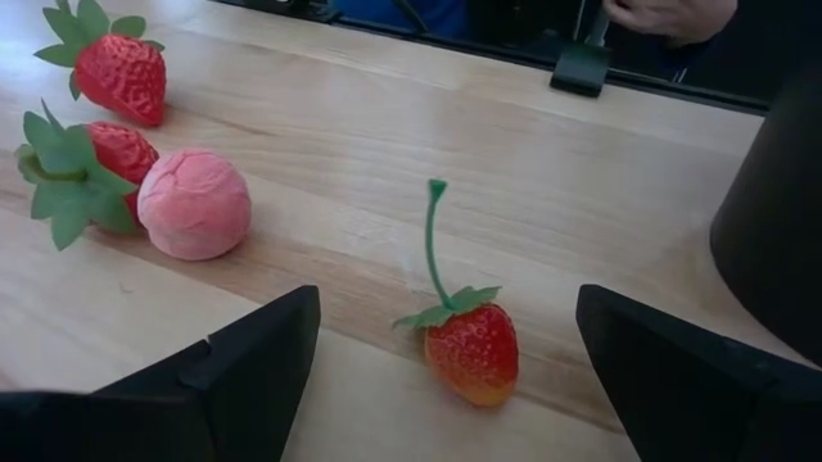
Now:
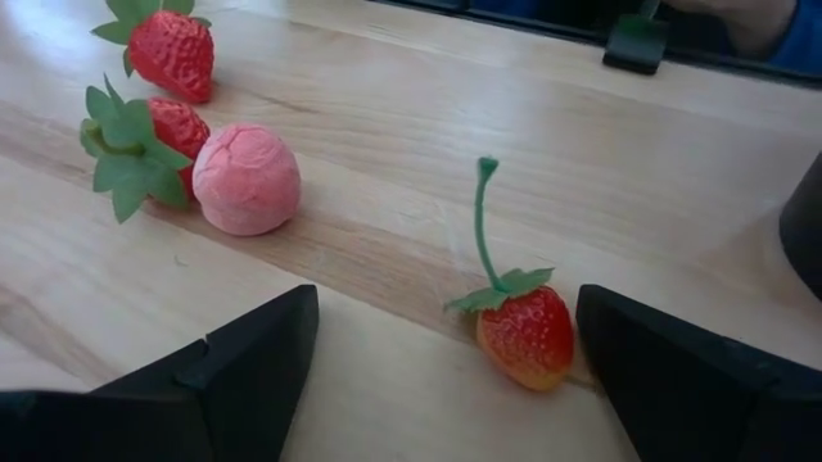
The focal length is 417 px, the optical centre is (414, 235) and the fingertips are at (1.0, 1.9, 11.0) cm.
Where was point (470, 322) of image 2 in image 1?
[419, 340]
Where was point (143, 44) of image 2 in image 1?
[90, 67]
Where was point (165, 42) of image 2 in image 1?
[113, 66]
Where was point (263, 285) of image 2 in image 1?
[213, 310]
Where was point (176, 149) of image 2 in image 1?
[120, 175]
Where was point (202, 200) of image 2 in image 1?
[147, 226]
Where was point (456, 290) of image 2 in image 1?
[406, 309]
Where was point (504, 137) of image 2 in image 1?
[457, 158]
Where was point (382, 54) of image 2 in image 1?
[339, 77]
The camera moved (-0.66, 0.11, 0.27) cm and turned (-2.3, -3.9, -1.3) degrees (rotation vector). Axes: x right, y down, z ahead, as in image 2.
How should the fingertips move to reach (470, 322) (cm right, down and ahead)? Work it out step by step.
Same point in image 1: (419, 340)
Lens distortion: small
Without the rotation = (419, 340) rotated by (2.3, 3.9, 1.3) degrees = (445, 323)
Shift in x = 445 - 470 = -25 px
Pixels from centre = 445 - 414 = 31 px
Depth = (focal length · move right - pixels from centre · move ahead) / shift = (417 · (-0.66) - 31 · 0.27) / (-25) = (-275.22 - 8.37) / (-25) = -283.59 / (-25) = 11.3 cm
Right of the camera = (x - centre x) · depth / focal length = (470 - 414) · 11.3 / 417 = 1.5 cm
Down from the camera = (y - centre y) · depth / focal length = (322 - 235) · 11.3 / 417 = 2.4 cm
Offset = (right, down, depth) - fingertips = (1.5, 2.4, 11.3) - (1.0, 1.9, 11.0) = (0.5, 0.5, 0.3) cm
Between the fingers? yes
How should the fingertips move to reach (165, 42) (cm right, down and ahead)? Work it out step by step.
Same point in image 1: (113, 66)
Lens distortion: small
Without the rotation = (113, 66) rotated by (2.3, 3.9, 1.3) degrees = (153, 48)
Shift in x = 153 - 165 = -12 px
Pixels from centre = 153 - 414 = -261 px
Depth = (focal length · move right - pixels from centre · move ahead) / shift = (417 · (-0.66) - (-261) · 0.27) / (-12) = (-275.22 - (-70.47)) / (-12) = -204.75 / (-12) = 17.1 cm
Right of the camera ≈ -10.4 cm
Down from the camera ≈ -8.0 cm
Offset = (right, down, depth) - fingertips = (-10.4, -8.0, 17.1) - (1.0, 1.9, 11.0) = (-11.4, -9.9, 6.1) cm
Between the fingers? no
